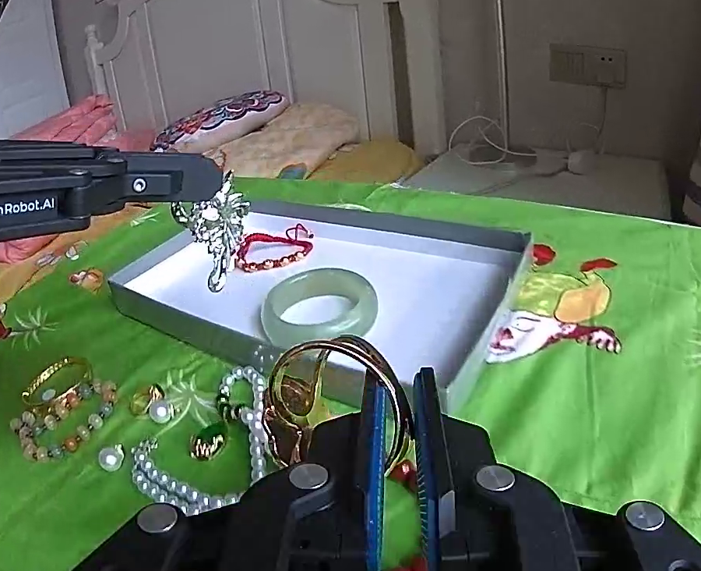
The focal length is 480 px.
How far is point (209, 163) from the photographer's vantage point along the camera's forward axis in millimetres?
197

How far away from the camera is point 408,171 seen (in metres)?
1.051

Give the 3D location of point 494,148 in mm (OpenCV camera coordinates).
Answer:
(324, -311, 1028)

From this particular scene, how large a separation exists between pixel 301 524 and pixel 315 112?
3.983ft

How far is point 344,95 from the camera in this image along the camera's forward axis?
1207 mm

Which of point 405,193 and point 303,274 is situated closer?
point 303,274

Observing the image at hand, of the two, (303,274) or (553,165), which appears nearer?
(303,274)

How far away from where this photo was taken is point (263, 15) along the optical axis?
3.929ft

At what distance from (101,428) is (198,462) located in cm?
8.0

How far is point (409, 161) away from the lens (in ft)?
3.538

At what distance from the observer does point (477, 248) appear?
0.357 meters

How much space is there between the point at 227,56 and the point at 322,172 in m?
0.616

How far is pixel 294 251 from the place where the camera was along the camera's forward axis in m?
0.419

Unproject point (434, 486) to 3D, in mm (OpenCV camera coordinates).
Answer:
(14, 34, 75)

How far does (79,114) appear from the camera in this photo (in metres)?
1.183

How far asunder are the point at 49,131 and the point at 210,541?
1.397 metres
